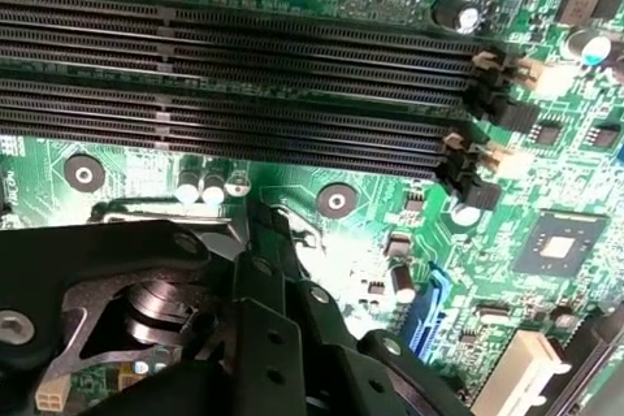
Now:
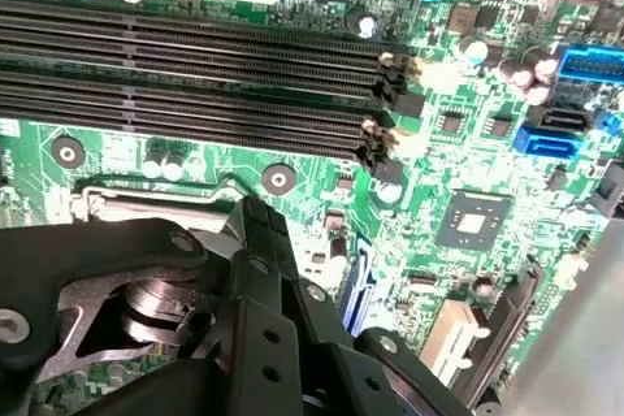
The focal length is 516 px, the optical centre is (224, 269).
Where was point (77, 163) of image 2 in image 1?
[95, 185]
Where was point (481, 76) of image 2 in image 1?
[590, 77]
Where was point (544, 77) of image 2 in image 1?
out of view
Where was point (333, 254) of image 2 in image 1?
[397, 285]
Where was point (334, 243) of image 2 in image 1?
[397, 272]
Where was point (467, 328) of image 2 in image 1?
[548, 364]
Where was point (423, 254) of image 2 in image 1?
[496, 281]
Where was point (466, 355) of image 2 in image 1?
[541, 393]
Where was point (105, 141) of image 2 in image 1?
[130, 159]
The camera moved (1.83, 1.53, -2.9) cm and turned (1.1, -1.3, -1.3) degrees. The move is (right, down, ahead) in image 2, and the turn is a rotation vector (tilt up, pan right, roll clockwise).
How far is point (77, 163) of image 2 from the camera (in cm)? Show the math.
Same point in image 1: (95, 185)
Lens distortion: small
With the camera's turn undone = (95, 185) rotated by (-1.1, 1.3, 1.3) degrees = (110, 193)
Parallax in x = 110 − 77 = 33 px
Pixels from centre = 110 − 224 = -114 px
Depth = (focal length × move right − pixels from centre × move ahead) ÷ parallax = (516 × 1.83 − (-114) × (-2.9)) ÷ 33 = (944.28 − 330.6) ÷ 33 = 613.68 ÷ 33 = 18.6 cm
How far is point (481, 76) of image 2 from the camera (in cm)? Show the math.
Same point in image 1: (590, 77)
Lens distortion: small
With the camera's turn undone = (590, 77) rotated by (-1.1, 1.3, 1.3) degrees = (610, 94)
Parallax in x = 610 − 481 = 129 px
Pixels from centre = 610 − 224 = 386 px
Depth = (focal length × move right − pixels from centre × move ahead) ÷ parallax = (516 × 1.83 − 386 × (-2.9)) ÷ 129 = (944.28 − (-1119.4)) ÷ 129 = 2063.68 ÷ 129 = 16.0 cm
